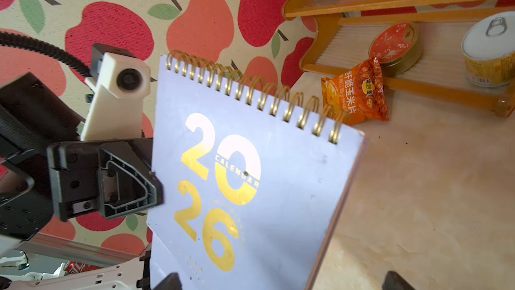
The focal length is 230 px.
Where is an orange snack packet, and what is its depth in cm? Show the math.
Pixel: (353, 92)
Endpoints: (323, 96), (383, 87)
Span in the image = sqrt((383 - 323)^2 + (96 - 87)^2) = 61 px
Actual span ≈ 12.8 cm
Depth = focal length * actual span / span in the image = 230 * 12.8 / 61 = 48.3 cm
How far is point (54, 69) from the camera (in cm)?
48.5
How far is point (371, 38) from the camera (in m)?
0.58
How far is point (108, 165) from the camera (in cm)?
17.7
